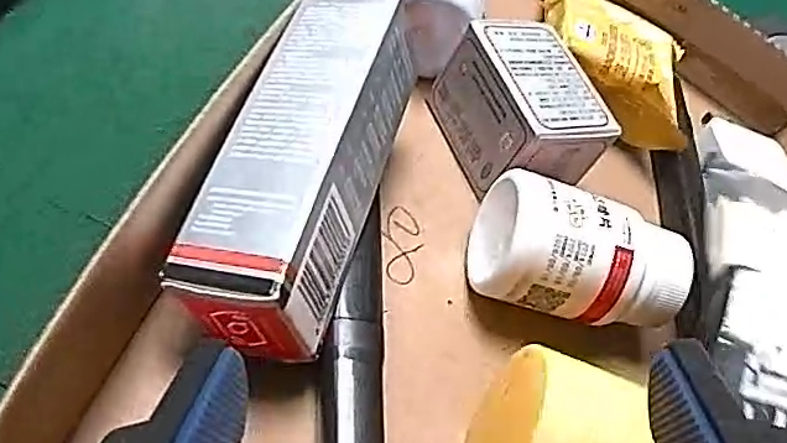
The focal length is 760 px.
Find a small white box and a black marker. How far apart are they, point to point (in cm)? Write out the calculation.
Small white box: at (527, 102), depth ~ 21.5 cm
Black marker: at (354, 386), depth ~ 15.7 cm
Gap in the image plane ~ 7.7 cm
Depth gap = 21.5 - 15.7 = 5.8 cm
Distance = sqrt(gap in the image plane**2 + depth gap**2) = sqrt(7.7**2 + 5.8**2) = 9.6 cm
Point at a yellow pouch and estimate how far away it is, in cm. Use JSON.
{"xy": [614, 58], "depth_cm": 26.7}
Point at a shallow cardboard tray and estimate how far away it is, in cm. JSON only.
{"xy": [82, 374], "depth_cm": 13.3}
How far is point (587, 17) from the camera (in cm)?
28.3
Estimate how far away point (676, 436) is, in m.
0.099
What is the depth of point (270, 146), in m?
0.164
